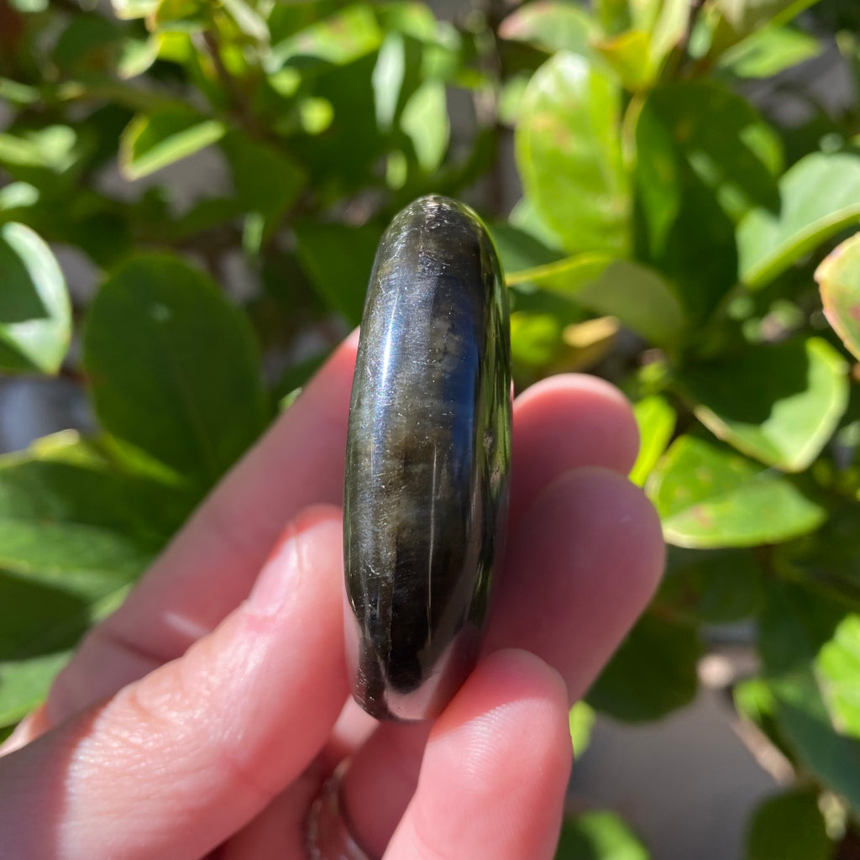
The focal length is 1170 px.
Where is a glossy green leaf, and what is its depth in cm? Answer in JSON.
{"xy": [174, 366], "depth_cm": 24.9}
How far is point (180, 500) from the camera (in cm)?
25.6
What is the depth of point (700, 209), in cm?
23.3
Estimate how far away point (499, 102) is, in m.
0.299
